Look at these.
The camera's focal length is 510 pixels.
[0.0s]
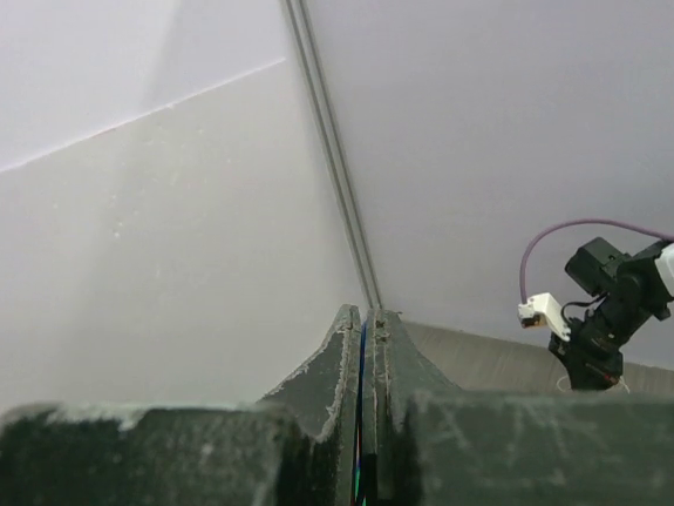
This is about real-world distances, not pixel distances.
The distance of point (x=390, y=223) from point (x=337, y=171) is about 15.2 centimeters.
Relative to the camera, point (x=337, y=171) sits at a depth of 102.8 centimeters.
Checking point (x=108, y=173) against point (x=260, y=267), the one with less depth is point (x=108, y=173).
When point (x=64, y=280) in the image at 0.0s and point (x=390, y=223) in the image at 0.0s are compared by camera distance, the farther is point (x=390, y=223) in the image at 0.0s.
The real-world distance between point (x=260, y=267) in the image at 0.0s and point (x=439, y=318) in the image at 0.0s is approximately 42.1 centimeters.
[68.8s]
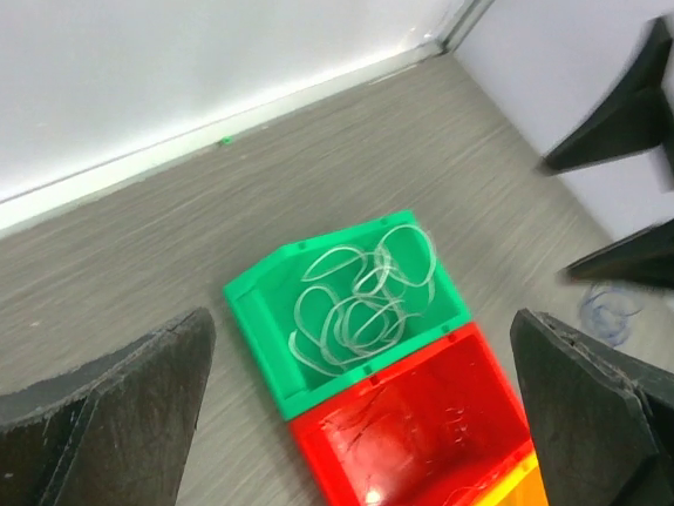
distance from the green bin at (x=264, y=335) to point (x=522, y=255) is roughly 38.8 centimeters
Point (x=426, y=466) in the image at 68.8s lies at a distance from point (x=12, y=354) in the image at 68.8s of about 34.2 centimeters.
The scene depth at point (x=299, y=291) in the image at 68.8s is 48.4 centimeters.
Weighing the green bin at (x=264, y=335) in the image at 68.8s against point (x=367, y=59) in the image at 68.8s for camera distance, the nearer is the green bin at (x=264, y=335) in the image at 68.8s.
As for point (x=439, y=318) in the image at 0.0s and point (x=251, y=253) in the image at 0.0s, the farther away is point (x=439, y=318) in the image at 0.0s.
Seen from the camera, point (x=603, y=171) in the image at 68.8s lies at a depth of 75.1 centimeters.
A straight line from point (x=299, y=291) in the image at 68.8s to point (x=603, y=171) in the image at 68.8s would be 54.8 centimeters long.
